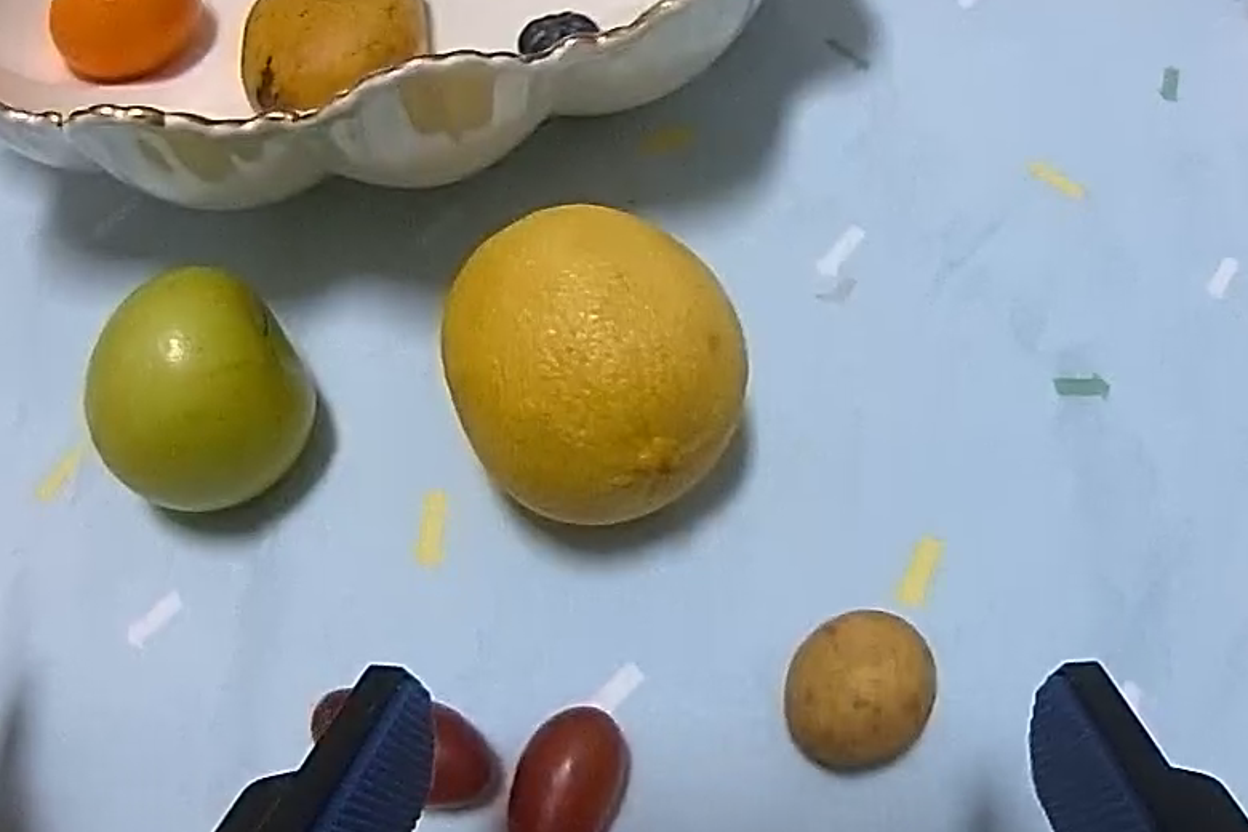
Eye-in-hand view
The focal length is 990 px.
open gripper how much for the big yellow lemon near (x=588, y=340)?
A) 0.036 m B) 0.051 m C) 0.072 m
B)

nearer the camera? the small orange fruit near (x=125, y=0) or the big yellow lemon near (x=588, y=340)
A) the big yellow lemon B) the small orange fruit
A)

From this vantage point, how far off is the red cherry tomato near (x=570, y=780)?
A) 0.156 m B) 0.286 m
A)

